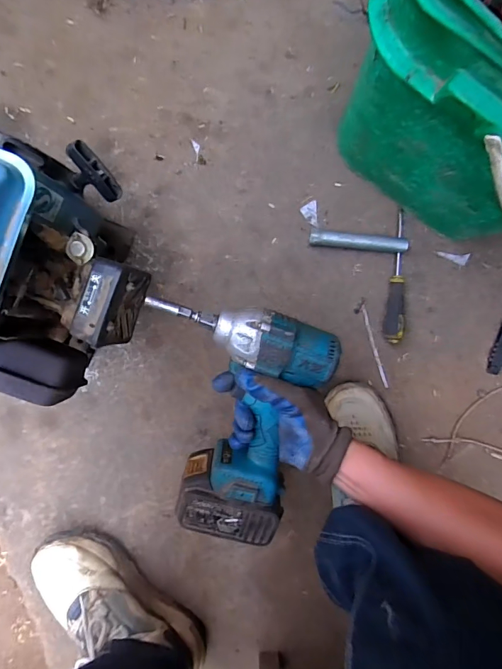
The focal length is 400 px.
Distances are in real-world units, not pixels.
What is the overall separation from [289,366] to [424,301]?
314 mm

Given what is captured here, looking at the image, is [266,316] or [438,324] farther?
[438,324]

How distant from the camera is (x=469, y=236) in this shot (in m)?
0.541

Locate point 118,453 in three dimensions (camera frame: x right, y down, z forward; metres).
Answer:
(-0.197, 0.177, 0.596)

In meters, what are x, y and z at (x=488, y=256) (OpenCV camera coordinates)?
(0.351, -0.115, 0.595)

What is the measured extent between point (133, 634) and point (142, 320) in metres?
0.405

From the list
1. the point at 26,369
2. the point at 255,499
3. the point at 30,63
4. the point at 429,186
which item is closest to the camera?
the point at 26,369

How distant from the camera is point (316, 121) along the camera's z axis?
59.4cm

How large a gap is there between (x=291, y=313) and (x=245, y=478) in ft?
0.850

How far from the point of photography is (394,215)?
0.586m

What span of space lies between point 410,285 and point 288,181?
235mm

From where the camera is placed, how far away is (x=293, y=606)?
1.955ft

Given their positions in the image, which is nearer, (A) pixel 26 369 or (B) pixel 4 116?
(A) pixel 26 369

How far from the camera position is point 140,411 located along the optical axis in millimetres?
598

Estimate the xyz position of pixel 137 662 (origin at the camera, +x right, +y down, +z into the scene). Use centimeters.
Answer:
(-12.3, 35.6, 43.7)

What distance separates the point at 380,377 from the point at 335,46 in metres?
0.488

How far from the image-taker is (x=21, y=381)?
0.356m

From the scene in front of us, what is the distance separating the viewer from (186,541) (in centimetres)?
60.3

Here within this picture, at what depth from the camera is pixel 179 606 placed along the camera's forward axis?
60.1cm

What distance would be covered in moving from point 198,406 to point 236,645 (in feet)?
1.181

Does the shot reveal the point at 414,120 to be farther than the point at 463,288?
No

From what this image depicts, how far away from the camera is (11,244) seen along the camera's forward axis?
0.279m

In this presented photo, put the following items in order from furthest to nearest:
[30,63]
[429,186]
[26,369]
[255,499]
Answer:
1. [30,63]
2. [429,186]
3. [255,499]
4. [26,369]
